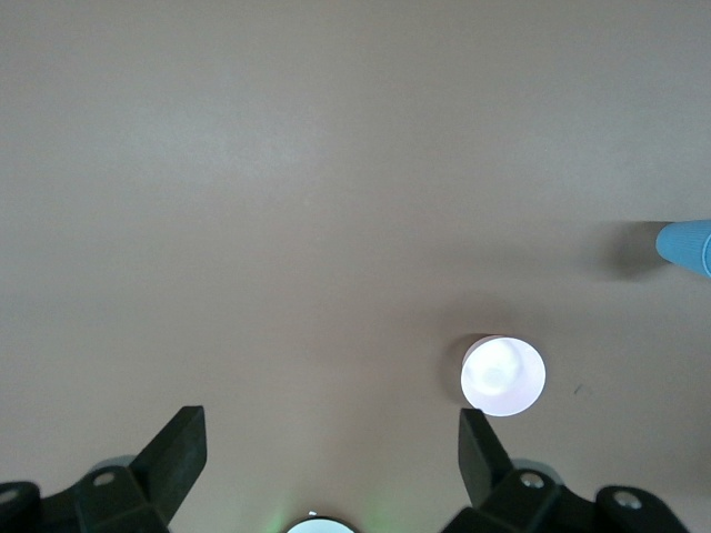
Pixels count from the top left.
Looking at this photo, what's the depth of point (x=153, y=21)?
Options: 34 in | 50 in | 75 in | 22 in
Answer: 22 in
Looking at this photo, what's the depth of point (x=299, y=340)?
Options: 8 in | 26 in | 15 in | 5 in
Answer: 26 in
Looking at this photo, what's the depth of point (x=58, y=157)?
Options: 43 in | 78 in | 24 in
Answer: 24 in
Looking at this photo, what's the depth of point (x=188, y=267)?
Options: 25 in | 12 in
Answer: 25 in
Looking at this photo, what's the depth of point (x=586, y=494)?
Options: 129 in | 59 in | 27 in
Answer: 27 in
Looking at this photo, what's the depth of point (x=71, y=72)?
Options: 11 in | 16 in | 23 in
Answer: 23 in
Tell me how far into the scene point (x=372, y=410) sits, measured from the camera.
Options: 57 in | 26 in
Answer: 26 in
